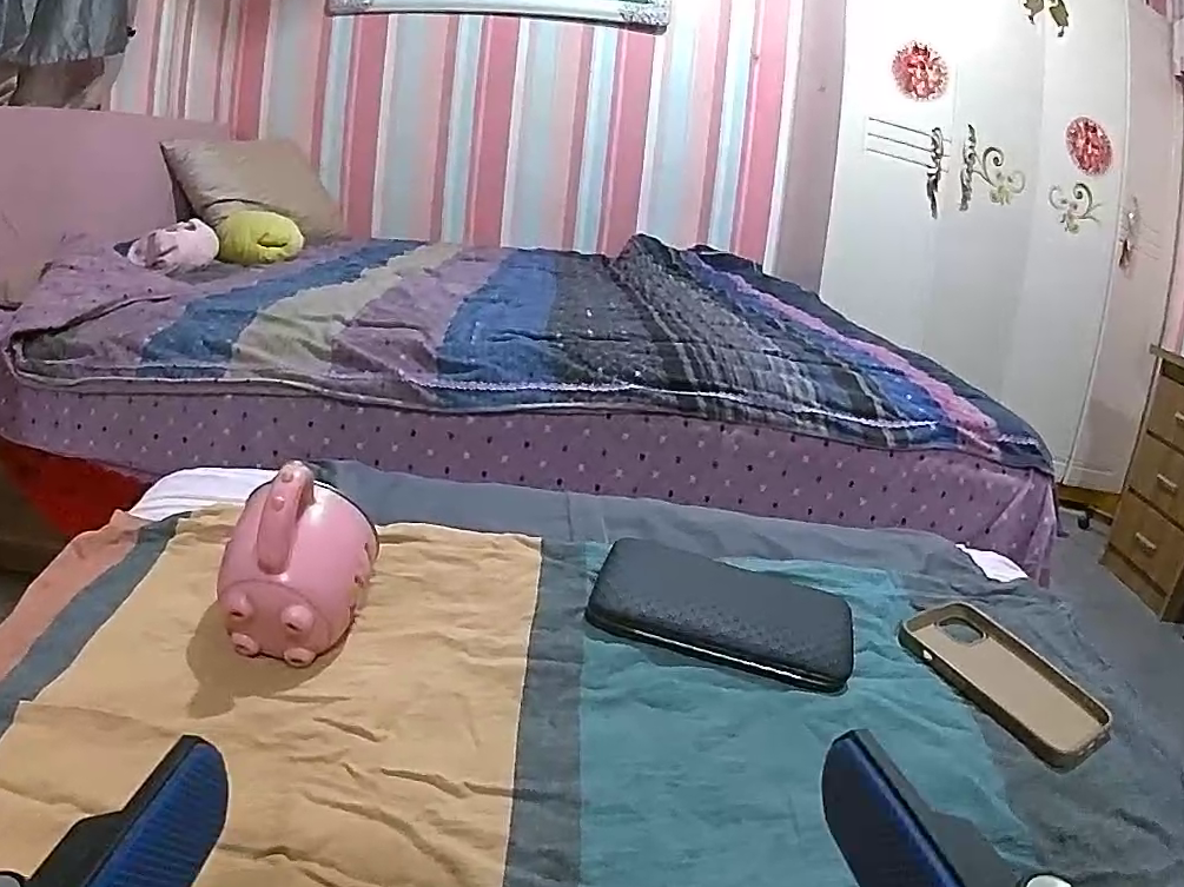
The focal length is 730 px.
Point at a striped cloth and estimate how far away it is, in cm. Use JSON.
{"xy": [333, 851], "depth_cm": 25.1}
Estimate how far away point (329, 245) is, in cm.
214.9
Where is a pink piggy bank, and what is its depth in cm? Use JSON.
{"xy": [298, 568], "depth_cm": 33.1}
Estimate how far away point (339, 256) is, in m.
1.904
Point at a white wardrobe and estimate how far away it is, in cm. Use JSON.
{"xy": [970, 179], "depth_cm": 187.8}
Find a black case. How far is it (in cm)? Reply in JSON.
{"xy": [722, 615], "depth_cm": 39.5}
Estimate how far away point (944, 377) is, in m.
1.158
